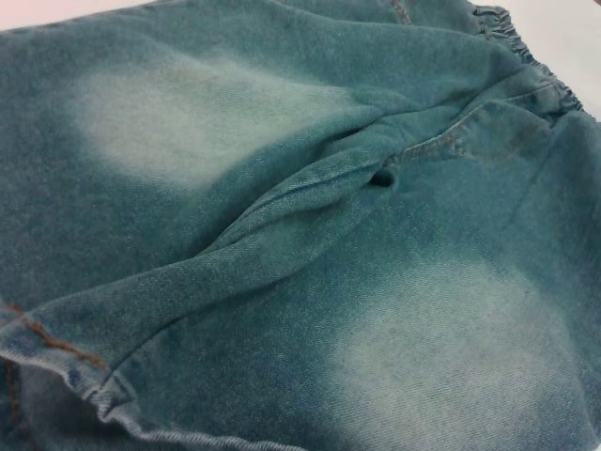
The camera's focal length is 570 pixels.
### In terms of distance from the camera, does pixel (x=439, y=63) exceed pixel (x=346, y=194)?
Yes

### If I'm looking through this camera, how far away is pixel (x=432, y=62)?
The camera is 42.4cm from pixel (x=432, y=62).

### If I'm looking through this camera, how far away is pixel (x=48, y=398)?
Around 19.7cm.

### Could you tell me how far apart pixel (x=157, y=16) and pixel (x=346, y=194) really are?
Estimated: 17.0cm.

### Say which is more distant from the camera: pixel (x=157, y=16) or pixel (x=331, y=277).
Farther: pixel (x=157, y=16)

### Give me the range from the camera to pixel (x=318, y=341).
Its depth is about 25.8cm.

